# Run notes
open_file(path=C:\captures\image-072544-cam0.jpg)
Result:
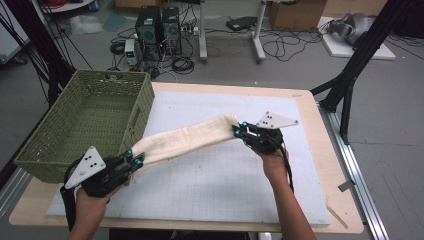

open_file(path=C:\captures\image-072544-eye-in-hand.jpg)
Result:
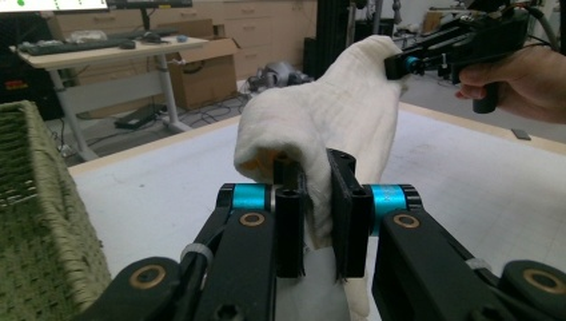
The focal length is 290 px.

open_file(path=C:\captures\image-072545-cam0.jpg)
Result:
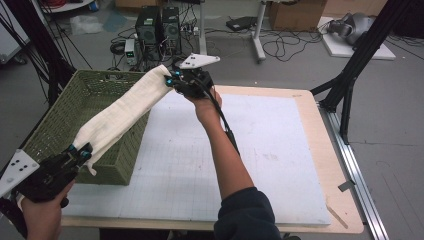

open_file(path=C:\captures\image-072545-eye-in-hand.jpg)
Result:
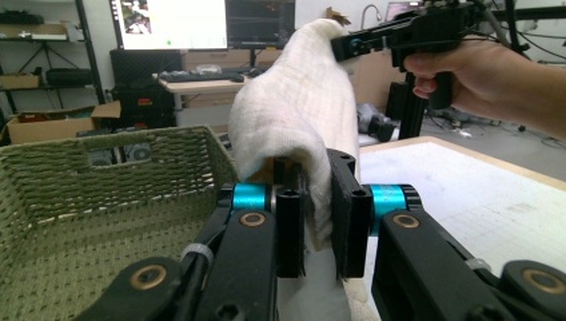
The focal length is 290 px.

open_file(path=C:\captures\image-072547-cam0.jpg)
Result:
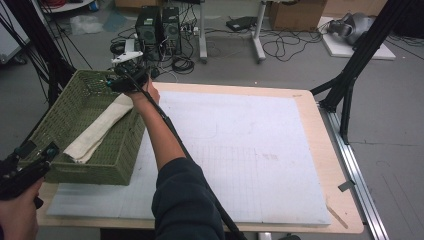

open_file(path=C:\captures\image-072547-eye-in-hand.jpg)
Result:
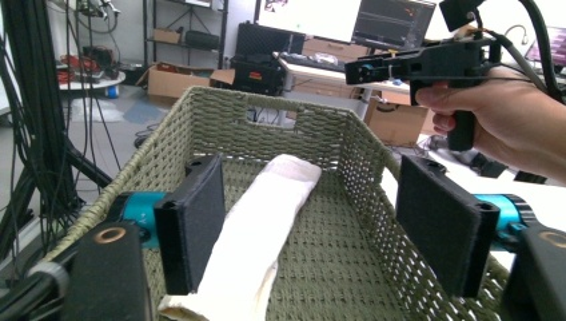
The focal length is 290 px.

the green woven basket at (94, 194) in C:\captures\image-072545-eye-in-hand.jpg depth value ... 0.420 m
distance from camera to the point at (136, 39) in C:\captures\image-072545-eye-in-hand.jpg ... 1.604 m
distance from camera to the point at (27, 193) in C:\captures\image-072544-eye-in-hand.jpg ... 0.346 m
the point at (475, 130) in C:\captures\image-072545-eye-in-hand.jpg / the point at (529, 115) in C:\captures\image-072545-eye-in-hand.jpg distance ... 3.342 m
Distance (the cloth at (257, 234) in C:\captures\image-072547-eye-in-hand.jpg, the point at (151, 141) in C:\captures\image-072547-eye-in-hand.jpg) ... 0.146 m
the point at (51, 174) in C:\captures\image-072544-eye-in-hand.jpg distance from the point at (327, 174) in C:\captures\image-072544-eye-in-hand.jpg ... 0.207 m
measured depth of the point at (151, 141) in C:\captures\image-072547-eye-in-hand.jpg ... 0.258 m
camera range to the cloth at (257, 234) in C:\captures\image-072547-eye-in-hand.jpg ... 0.318 m
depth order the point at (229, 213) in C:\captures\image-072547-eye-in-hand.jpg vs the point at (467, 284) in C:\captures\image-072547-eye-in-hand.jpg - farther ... the point at (229, 213) in C:\captures\image-072547-eye-in-hand.jpg
